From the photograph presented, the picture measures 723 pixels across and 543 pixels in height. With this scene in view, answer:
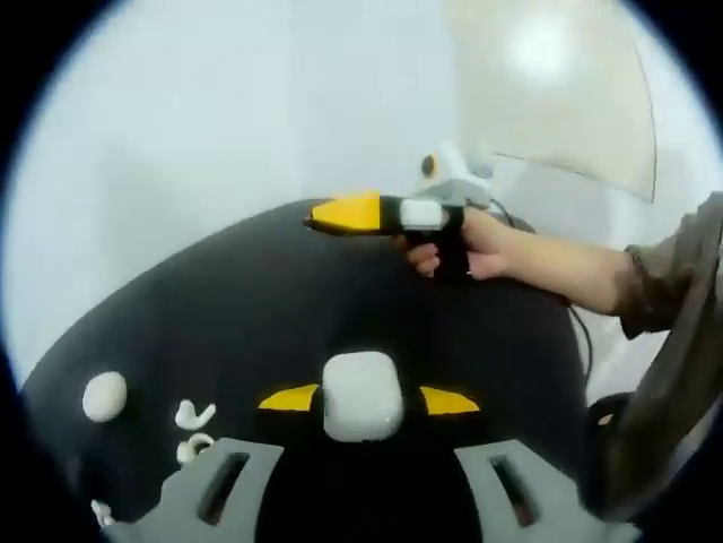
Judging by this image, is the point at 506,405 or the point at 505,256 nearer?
the point at 506,405

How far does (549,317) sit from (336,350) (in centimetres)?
19.6

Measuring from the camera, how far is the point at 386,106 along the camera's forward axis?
501 millimetres

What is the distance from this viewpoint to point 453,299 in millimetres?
218

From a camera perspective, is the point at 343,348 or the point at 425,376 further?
the point at 343,348

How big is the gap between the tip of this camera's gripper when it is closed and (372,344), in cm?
5.0

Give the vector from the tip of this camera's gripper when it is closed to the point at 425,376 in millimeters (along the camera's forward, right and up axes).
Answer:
(21, 38, -13)

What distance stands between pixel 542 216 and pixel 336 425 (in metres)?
0.632

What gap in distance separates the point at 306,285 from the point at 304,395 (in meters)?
0.175

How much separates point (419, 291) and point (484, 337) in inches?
3.24

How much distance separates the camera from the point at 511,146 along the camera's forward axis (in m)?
0.432

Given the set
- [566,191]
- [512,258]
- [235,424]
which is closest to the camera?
[235,424]

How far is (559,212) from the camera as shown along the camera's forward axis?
0.448 metres

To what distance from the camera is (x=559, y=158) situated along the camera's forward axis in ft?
1.261

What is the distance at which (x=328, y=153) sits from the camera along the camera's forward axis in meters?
0.638

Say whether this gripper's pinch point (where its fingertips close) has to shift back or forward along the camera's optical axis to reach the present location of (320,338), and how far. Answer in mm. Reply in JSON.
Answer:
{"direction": "forward", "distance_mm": 58}

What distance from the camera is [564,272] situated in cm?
19.3

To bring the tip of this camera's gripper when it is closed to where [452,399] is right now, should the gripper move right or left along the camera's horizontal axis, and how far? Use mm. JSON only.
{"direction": "right", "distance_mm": 36}

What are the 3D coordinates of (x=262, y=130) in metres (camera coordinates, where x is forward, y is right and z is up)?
(0.551, -0.320, 0.434)

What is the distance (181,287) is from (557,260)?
1.572ft

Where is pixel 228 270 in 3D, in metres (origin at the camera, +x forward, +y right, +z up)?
(0.305, -0.208, 0.012)

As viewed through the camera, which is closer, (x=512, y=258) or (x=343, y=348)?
(x=343, y=348)

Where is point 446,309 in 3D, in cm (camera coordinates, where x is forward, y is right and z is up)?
(20.6, 6.7, -2.7)

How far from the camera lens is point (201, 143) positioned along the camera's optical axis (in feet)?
1.316

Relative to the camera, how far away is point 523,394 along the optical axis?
0.394ft

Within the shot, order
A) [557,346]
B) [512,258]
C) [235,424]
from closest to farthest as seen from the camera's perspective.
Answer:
[235,424]
[557,346]
[512,258]

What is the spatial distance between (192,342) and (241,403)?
9.9 cm
